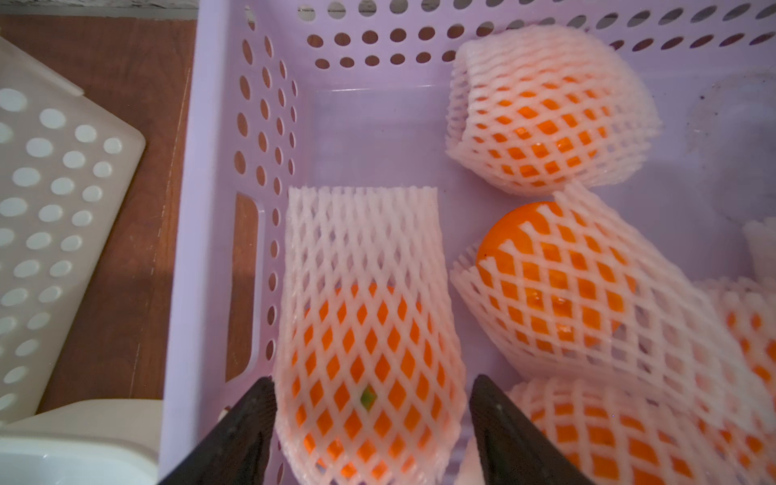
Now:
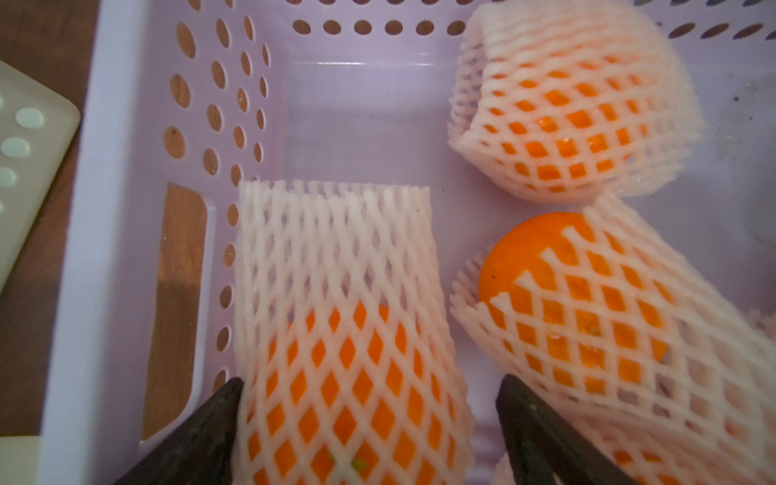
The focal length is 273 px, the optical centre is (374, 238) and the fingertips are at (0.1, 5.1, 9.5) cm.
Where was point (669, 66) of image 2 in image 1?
[620, 80]
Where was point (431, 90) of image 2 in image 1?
[430, 108]
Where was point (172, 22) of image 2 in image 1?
[237, 75]
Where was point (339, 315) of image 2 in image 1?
[376, 284]
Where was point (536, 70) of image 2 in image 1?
[510, 92]
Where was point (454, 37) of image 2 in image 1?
[447, 63]
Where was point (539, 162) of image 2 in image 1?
[520, 163]
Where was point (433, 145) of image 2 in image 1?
[435, 154]
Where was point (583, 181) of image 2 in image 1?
[558, 175]
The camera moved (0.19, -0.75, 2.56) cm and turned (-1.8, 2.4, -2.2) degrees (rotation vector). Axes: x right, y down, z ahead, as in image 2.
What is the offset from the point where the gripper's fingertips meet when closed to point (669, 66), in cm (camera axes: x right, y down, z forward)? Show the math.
Same point in image 1: (620, 80)
Lens distortion: small
Without the rotation = (620, 80) rotated by (1.8, -2.4, 2.2) degrees = (610, 84)
Shift in x = 610 − 669 = -59 px
Pixels from centre = 610 − 374 = 236 px
Depth = (focal length × move right − pixels from centre × move ahead) ÷ shift = (273 × 0.19 − 236 × 2.56) ÷ (-59) = (51.87 − 604.16) ÷ (-59) = -552.29 ÷ (-59) = 9.4 cm
Right of the camera ≈ 10.2 cm
Down from the camera ≈ -5.5 cm
From the fingertips = (right, down, depth) − fingertips = (10.2, -5.5, 9.4) − (0.1, 5.1, 9.5) = (10.1, -10.6, -0.1) cm
Would the fingertips close on that exact spot? no
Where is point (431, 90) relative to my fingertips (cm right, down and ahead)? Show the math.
Same point in image 1: (430, 108)
Lens distortion: small
Without the rotation = (430, 108) rotated by (1.8, -2.4, 2.2) degrees = (424, 100)
Shift in y = 100 − 90 = 10 px
Pixels from centre = 100 − 238 = -138 px
Depth = (focal length × move down − pixels from centre × move ahead) ÷ shift = (273 × (-0.75) − (-138) × 2.56) ÷ 10 = (-204.75 − (-353.28)) ÷ 10 = 148.53 ÷ 10 = 14.9 cm
Right of the camera ≈ 3.1 cm
Down from the camera ≈ -7.6 cm
From the fingertips = (right, down, depth) − fingertips = (3.1, -7.6, 14.9) − (0.1, 5.1, 9.5) = (3.0, -12.7, 5.4) cm
Would the fingertips close on that exact spot? no
